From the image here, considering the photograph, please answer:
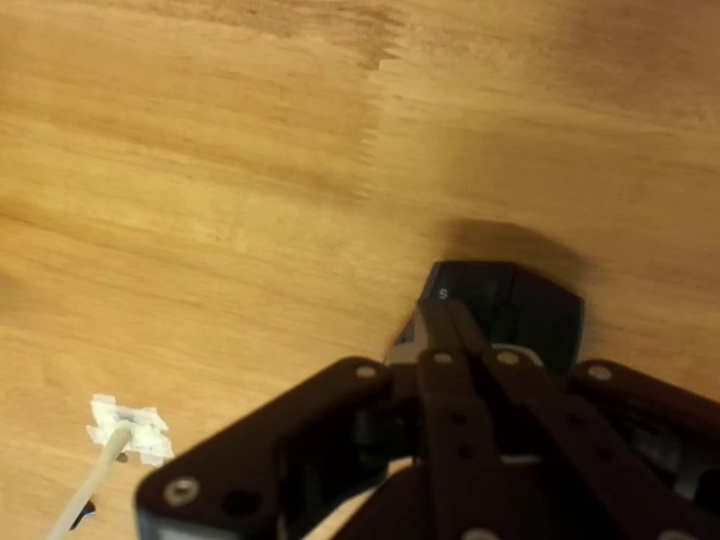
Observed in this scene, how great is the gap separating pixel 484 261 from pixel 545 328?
0.031m

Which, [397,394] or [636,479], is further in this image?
[397,394]

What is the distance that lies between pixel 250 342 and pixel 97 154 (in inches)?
3.90

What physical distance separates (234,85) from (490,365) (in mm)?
129

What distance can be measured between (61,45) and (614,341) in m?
0.230

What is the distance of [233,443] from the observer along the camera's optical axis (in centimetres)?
9.6

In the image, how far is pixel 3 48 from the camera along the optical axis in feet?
0.649

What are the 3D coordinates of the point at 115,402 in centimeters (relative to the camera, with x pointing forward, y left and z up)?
(27.7, 12.5, -6.8)

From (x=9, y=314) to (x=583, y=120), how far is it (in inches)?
10.41

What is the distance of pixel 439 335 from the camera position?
142 mm

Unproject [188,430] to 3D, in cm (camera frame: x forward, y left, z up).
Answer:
(27.7, 8.7, -8.2)

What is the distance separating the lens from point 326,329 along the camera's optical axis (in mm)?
232

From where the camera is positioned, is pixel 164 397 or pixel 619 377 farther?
pixel 164 397

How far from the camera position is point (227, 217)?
0.215m

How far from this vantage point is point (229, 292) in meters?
0.231

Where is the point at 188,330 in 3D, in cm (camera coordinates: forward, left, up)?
(24.6, 7.7, -2.7)

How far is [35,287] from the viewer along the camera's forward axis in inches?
9.84

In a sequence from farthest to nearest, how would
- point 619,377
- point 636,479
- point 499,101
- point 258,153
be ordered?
point 258,153, point 499,101, point 619,377, point 636,479

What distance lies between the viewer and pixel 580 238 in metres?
0.194

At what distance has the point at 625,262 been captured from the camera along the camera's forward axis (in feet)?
0.642

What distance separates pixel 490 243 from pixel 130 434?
20.9 centimetres

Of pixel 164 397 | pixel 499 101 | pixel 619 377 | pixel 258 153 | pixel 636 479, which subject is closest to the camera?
pixel 636 479

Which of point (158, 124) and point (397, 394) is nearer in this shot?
point (397, 394)
